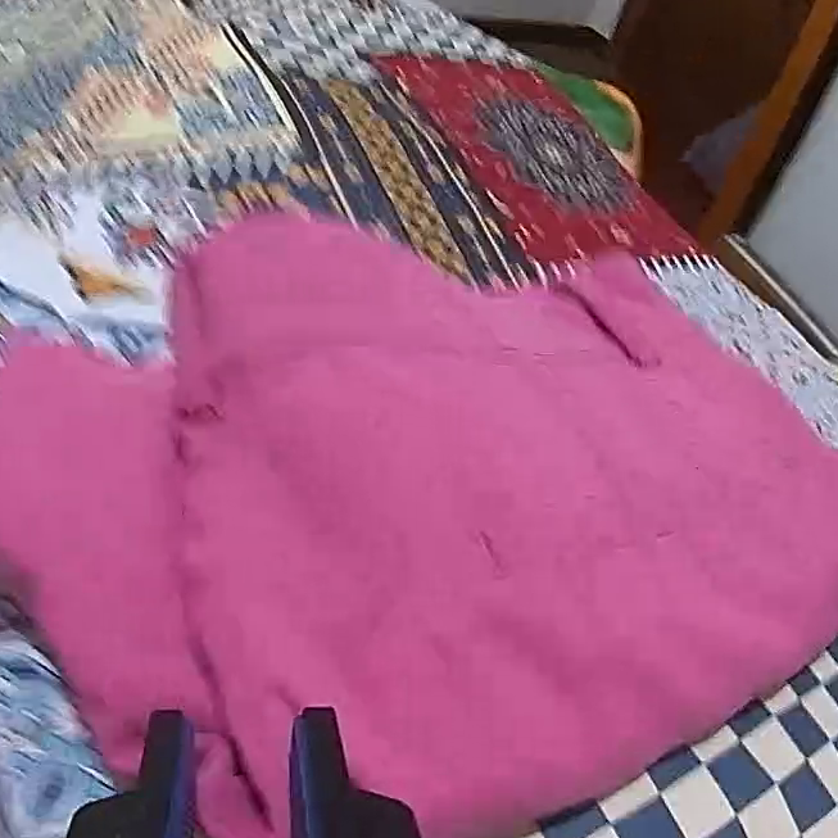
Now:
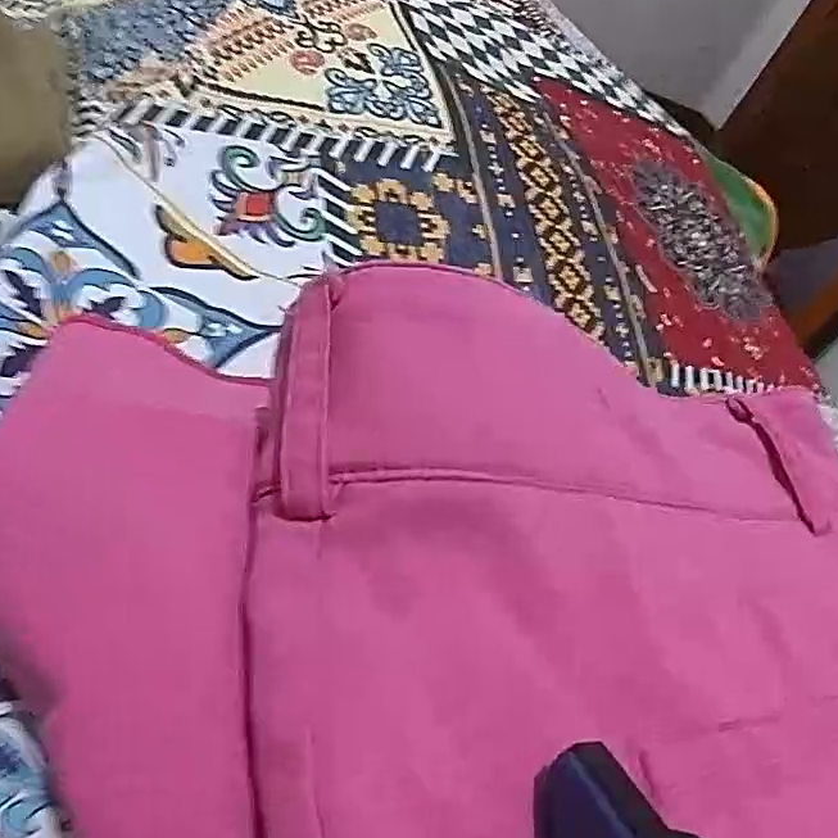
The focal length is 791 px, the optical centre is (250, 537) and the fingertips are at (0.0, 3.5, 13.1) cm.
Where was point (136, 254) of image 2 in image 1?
[55, 299]
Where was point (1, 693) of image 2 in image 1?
[14, 626]
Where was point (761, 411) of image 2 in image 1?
[582, 280]
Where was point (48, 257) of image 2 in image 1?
out of view
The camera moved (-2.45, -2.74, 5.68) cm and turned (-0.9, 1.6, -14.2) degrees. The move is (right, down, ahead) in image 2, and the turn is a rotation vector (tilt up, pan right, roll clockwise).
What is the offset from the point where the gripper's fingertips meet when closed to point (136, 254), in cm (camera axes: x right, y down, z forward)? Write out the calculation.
Match in image 1: (55, 299)
Lens distortion: too large to triangulate
Depth: about 24.5 cm
Right of the camera: about -3.7 cm
Down from the camera: about -9.2 cm
Offset = (right, down, depth) - fingertips = (-3.7, -9.2, 24.5) - (0.0, 3.5, 13.1) = (-3.7, -12.7, 11.4) cm
Between the fingers? no
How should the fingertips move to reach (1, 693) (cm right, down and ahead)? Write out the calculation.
Match in image 1: (14, 626)
Lens distortion: small
Without the rotation = (14, 626) rotated by (0.9, -1.6, 14.2) degrees = (-23, 551)
Parallax in y = 551 - 693 = -142 px
Pixels from centre = 551 - 537 = 14 px
Depth = (focal length * move down - pixels from centre * move ahead) / parallax = (791 * (-2.74) - 14 * 5.68) / (-142) = (-2167.34 - 79.52) / (-142) = -2246.86 / (-142) = 15.8 cm
Right of the camera: about -5.2 cm
Down from the camera: about 3.3 cm
Offset = (right, down, depth) - fingertips = (-5.2, 3.3, 15.8) - (0.0, 3.5, 13.1) = (-5.2, -0.2, 2.7) cm
Between the fingers? no
